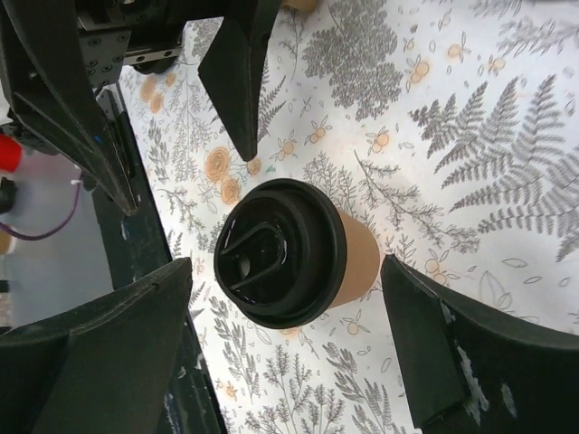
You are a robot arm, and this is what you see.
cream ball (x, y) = not visible
the cup grasp width = 3 inches
